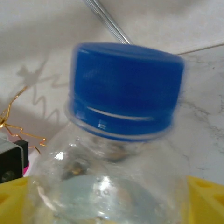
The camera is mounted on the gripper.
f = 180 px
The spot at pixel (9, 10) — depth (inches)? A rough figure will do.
24 inches
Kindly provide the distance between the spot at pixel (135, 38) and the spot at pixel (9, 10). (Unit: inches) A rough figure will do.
18 inches
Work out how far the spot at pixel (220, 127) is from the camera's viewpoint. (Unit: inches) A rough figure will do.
14 inches
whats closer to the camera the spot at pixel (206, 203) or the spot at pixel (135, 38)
the spot at pixel (206, 203)
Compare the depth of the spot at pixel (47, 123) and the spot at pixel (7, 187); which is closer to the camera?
the spot at pixel (7, 187)
